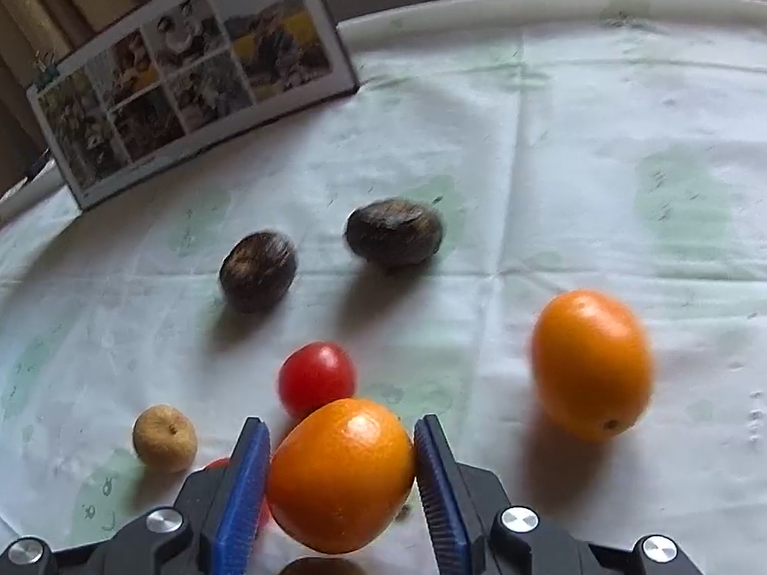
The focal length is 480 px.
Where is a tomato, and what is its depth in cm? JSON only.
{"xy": [316, 379], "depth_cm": 15.6}
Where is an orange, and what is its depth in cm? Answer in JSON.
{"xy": [341, 476], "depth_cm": 10.4}
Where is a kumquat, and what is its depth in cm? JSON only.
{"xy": [591, 364], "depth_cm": 11.1}
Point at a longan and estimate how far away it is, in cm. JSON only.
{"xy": [165, 438], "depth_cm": 16.6}
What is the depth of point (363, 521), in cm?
10.4
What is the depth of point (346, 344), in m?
0.187
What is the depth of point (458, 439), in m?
0.145
